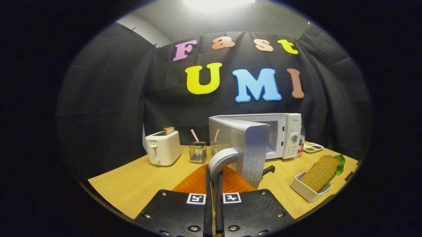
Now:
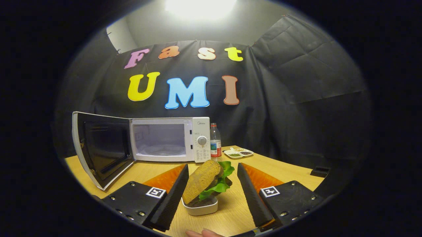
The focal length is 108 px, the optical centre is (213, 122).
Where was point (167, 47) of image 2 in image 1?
[217, 38]
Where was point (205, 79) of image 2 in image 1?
[273, 71]
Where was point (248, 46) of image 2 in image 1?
[295, 39]
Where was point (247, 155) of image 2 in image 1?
[319, 150]
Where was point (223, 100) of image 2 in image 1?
[291, 93]
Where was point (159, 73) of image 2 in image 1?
[220, 64]
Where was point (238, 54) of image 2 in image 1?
[292, 46]
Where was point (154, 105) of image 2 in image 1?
[222, 98]
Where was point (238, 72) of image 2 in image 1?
[299, 65]
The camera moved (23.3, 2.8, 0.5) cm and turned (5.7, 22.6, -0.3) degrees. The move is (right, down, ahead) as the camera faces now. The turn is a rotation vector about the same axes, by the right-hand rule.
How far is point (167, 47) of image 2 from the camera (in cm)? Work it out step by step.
In image 1: (217, 38)
Lens distortion: too large to triangulate
Estimated depth ≈ 84.6 cm
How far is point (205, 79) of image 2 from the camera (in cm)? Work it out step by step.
In image 1: (273, 71)
Lens distortion: too large to triangulate
Estimated depth ≈ 82.6 cm
